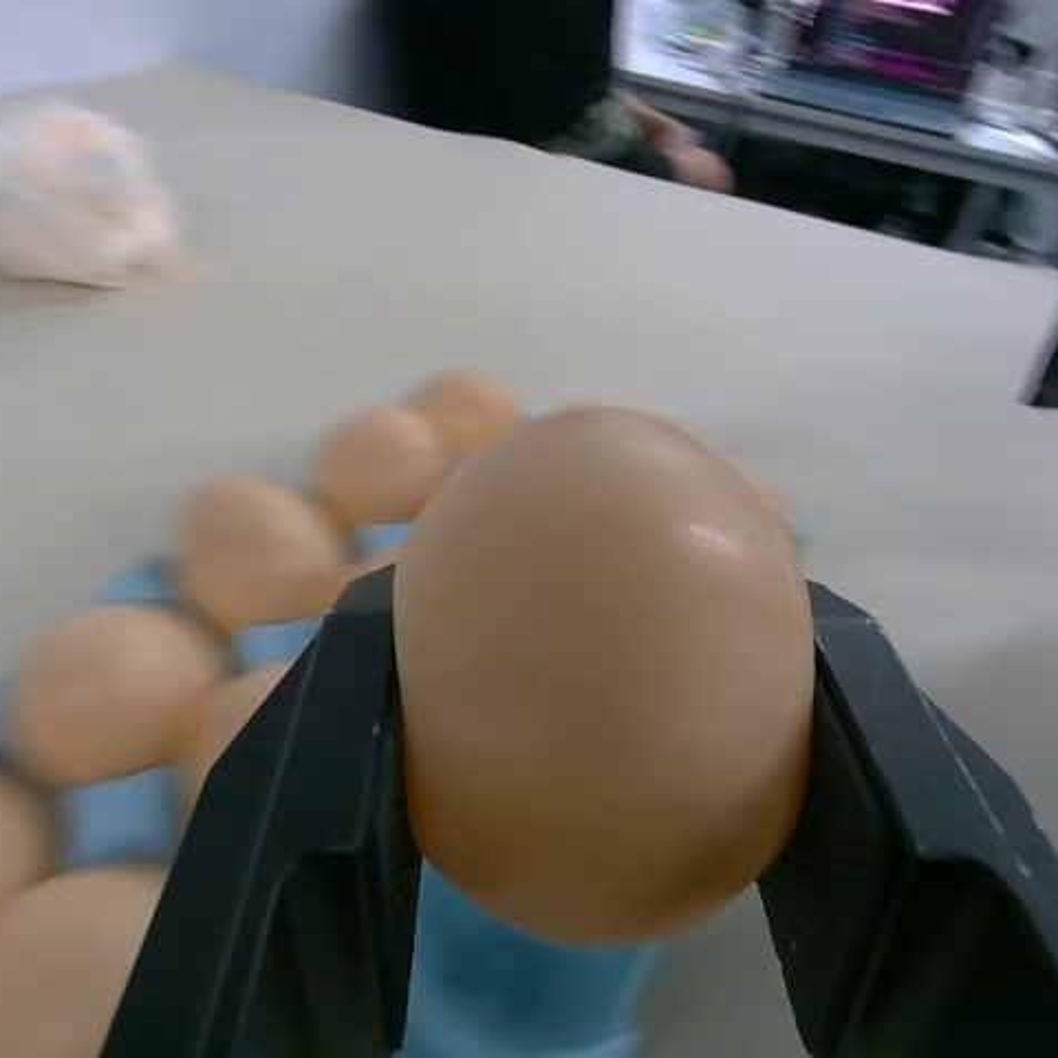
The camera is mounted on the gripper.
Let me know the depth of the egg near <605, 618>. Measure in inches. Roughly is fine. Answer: ~3 in
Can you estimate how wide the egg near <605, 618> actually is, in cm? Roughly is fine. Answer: ~3 cm
